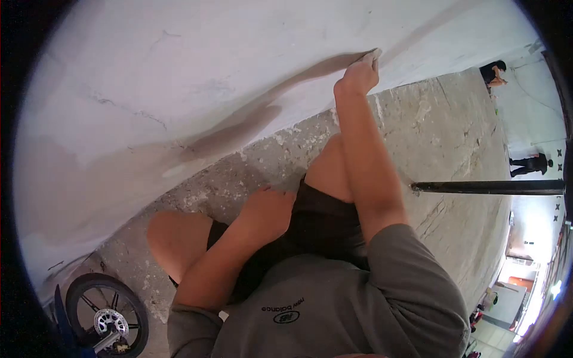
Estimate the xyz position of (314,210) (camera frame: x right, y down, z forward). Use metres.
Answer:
(0.040, 0.064, 0.403)

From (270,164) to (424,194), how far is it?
955mm

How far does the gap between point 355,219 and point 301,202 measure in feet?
0.438

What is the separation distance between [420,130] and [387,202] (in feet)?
3.444

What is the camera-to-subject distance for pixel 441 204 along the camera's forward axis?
1022 millimetres

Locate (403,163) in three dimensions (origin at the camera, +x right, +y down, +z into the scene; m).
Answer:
(0.611, -0.104, 0.919)

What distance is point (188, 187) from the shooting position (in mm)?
633

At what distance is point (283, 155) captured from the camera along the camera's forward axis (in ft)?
2.447

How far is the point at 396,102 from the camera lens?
909mm

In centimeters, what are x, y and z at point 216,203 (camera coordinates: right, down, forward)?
(-31.0, 8.4, 66.8)

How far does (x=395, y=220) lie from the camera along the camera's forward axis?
0.839 feet

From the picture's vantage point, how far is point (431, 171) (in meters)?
0.993

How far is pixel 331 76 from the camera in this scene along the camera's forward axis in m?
0.373

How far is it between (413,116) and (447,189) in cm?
50.7

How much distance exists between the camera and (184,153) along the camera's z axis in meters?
0.371

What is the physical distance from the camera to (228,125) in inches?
15.02

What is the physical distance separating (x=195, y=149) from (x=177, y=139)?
0.112m
